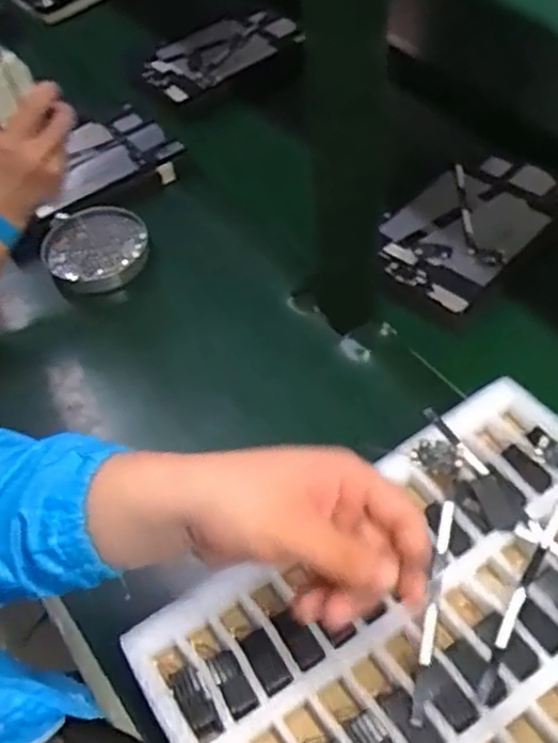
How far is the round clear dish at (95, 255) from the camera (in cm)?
80.7
